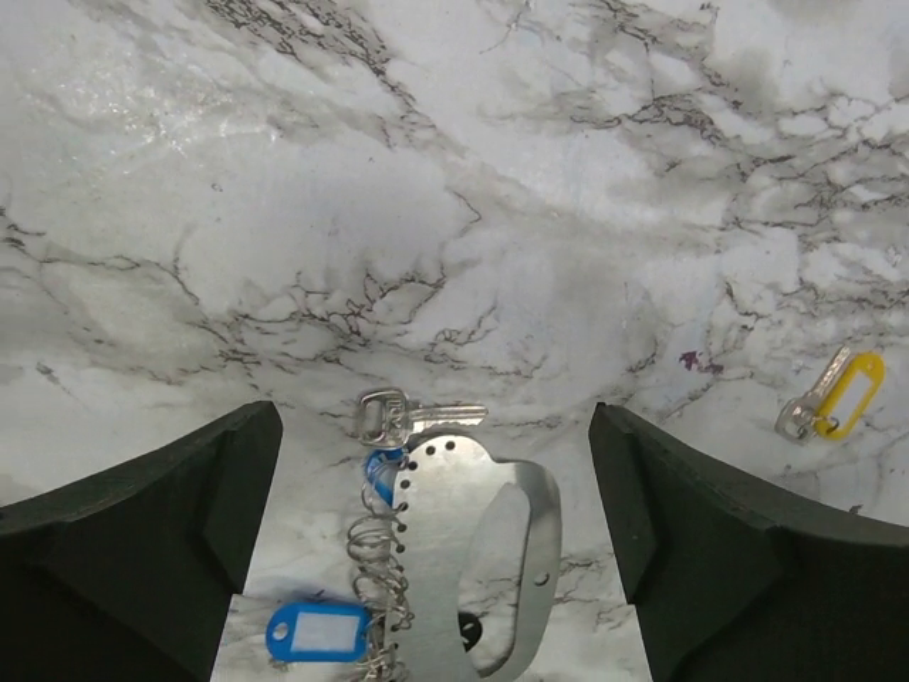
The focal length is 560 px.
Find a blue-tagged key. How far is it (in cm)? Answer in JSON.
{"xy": [307, 632], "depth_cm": 22.7}
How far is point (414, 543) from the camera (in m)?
0.245
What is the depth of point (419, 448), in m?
0.232
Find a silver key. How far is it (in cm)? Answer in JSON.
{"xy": [389, 418], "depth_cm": 22.6}
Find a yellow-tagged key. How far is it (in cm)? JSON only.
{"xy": [847, 401], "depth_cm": 27.8}
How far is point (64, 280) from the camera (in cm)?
18.6
